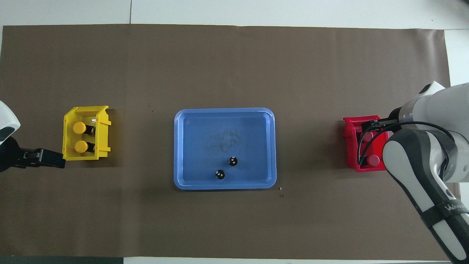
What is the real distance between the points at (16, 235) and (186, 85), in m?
0.73
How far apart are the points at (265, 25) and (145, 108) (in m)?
0.52
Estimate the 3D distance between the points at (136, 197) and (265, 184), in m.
0.43
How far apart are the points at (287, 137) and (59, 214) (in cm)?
79.1
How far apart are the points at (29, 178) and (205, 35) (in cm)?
76.8
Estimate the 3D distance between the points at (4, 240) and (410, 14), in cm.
158.8
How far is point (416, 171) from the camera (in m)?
0.42
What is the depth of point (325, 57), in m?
0.89
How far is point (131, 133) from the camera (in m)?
0.85
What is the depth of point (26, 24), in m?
0.92
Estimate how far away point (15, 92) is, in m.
0.88
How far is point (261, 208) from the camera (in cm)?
83.1
